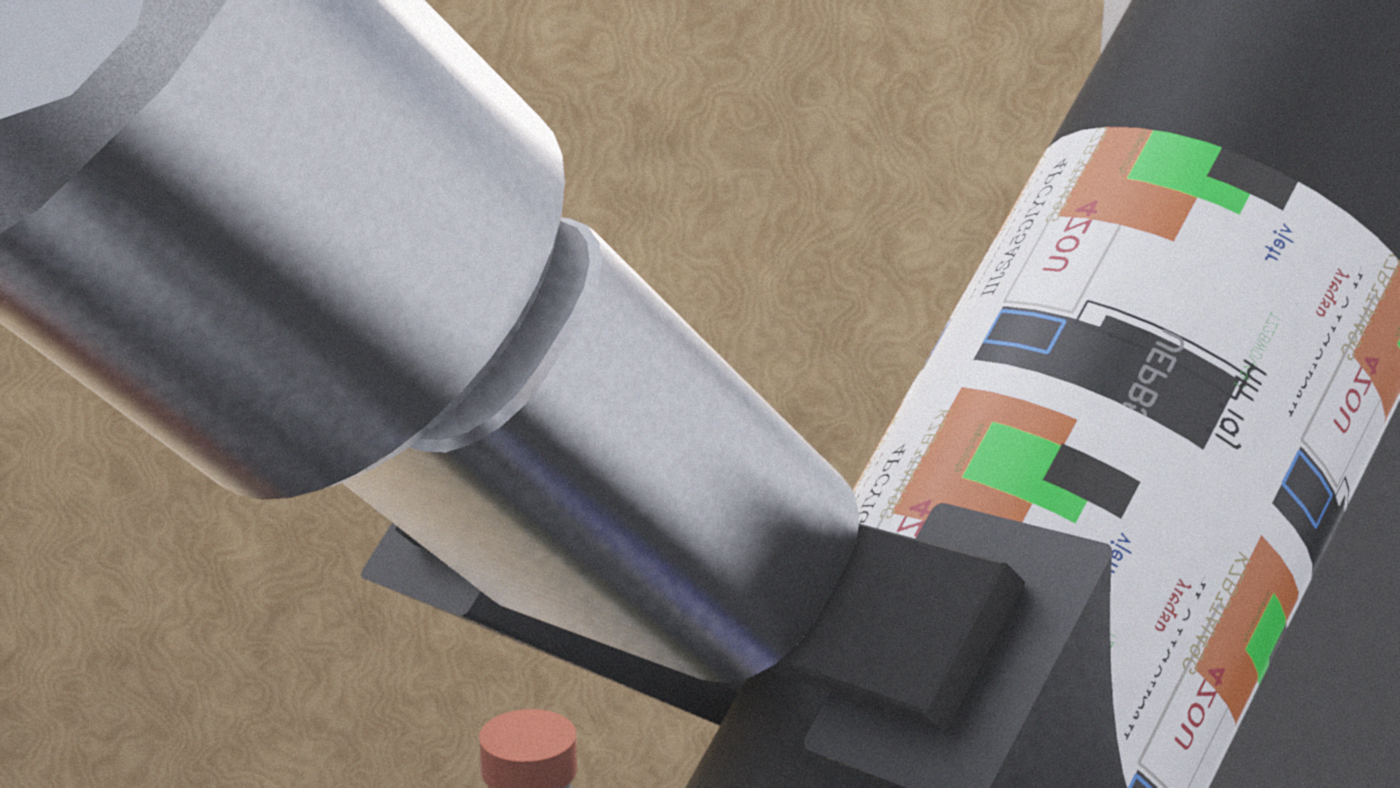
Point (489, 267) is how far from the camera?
25.4cm or so.
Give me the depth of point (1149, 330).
Roughly 35.5cm.
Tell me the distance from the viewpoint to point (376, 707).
I'd say 110.3cm.
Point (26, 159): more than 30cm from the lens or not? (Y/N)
N
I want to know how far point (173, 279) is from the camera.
Point (173, 279) sits about 23.5cm away.
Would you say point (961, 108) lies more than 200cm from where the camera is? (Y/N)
N
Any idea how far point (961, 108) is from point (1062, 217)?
Estimated: 62.8cm.
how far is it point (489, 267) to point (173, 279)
They're about 3.7cm apart.
